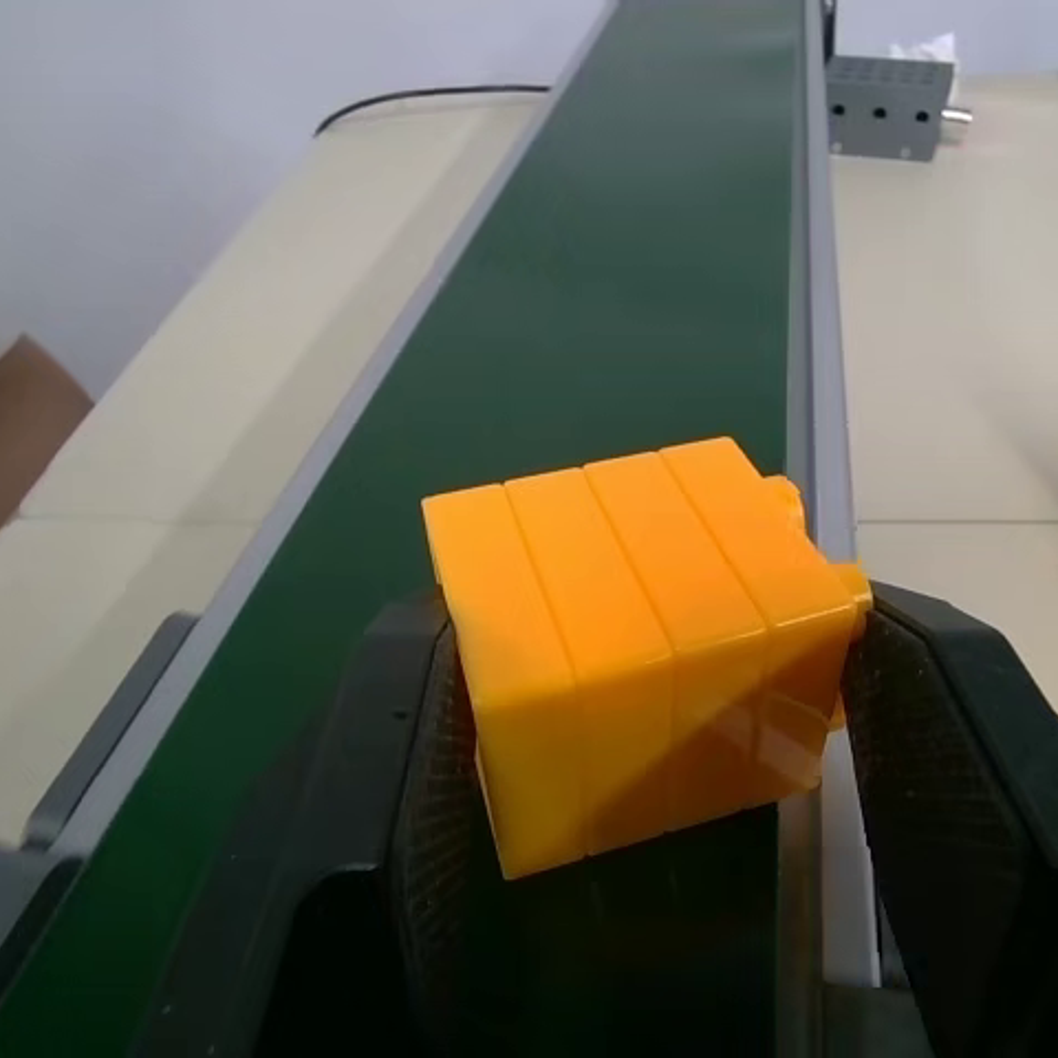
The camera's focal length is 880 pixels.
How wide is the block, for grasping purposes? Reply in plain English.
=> 42 millimeters
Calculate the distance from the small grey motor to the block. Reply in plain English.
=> Just about 413 millimeters.
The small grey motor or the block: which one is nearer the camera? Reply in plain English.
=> The block is closer.
